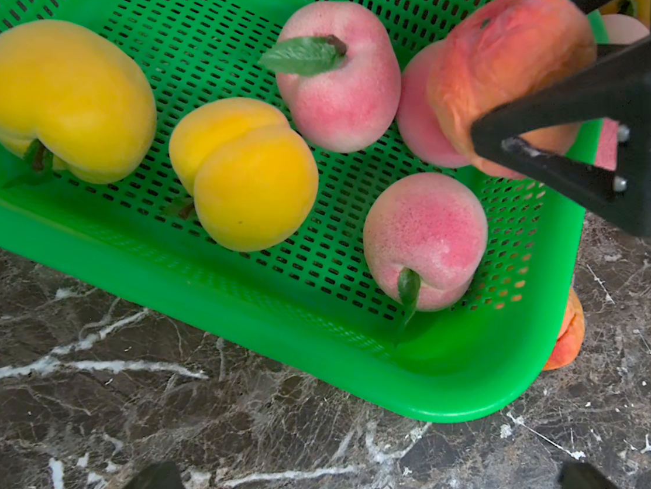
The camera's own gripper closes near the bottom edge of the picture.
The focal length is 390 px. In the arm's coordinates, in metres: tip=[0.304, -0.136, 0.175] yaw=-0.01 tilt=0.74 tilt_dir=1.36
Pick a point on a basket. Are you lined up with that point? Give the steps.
Basket: at (358, 370)
Going straight down, the gripper lands at: (322, 411)
Offset right in the picture ≈ 0.009 m
Offset up in the picture ≈ 0.024 m
Picture right, in the arm's axes = (cos(yaw), sin(yaw)) = (cos(-0.01), sin(-0.01)) = (1.000, -0.010)
Picture up, in the arm's axes = (-sin(yaw), cos(yaw)) = (0.010, 1.000)
Move = offset right × picture right + offset up × picture up = 0.009 × (1.000, -0.010) + 0.024 × (0.010, 1.000) = (0.009, 0.024) m
New position = tip + move = (0.304, -0.136) + (0.009, 0.024) = (0.313, -0.112) m
Length of the move = √(0.009² + 0.024²) = 0.026 m
Lined up (within 0.02 m)? 0.026 ≥ 0.02, so no
